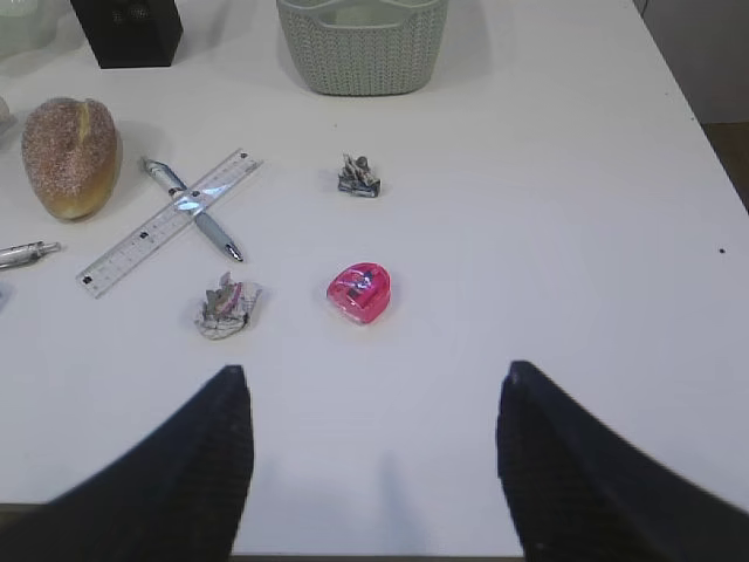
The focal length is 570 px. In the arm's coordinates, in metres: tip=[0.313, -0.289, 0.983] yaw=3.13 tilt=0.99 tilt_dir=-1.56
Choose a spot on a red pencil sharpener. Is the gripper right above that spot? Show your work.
Red pencil sharpener: at (359, 292)
Spot straight below the gripper: (376, 529)
Offset right in the image ≈ -0.008 m
Offset up in the image ≈ 0.142 m
Image right, in the arm's axes = (cos(yaw), sin(yaw)) = (cos(3.13), sin(3.13)) = (-1.000, 0.012)
Image up, in the arm's axes = (-sin(yaw), cos(yaw)) = (-0.012, -1.000)
Move = offset right × image right + offset up × image up = -0.008 × (-1.000, 0.012) + 0.142 × (-0.012, -1.000) = (0.006, -0.142) m
Target = tip + move = (0.313, -0.289) + (0.006, -0.142) = (0.319, -0.431) m
Length of the move = √(0.006² + (-0.142)²) = 0.142 m
Lined up (within 0.02 m)? 0.142 ≥ 0.02, so no
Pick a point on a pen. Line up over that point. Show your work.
Pen: at (165, 176)
Spot straight below the gripper: (376, 529)
Offset right in the image ≈ -0.165 m
Offset up in the image ≈ 0.267 m
Image right, in the arm's axes = (cos(yaw), sin(yaw)) = (cos(3.13), sin(3.13)) = (-1.000, 0.012)
Image up, in the arm's axes = (-sin(yaw), cos(yaw)) = (-0.012, -1.000)
Move = offset right × image right + offset up × image up = -0.165 × (-1.000, 0.012) + 0.267 × (-0.012, -1.000) = (0.162, -0.269) m
Target = tip + move = (0.313, -0.289) + (0.162, -0.269) = (0.475, -0.558) m
Length of the move = √(0.162² + (-0.269)²) = 0.314 m
Already lined up (within 0.02 m)? 0.314 ≥ 0.02, so no
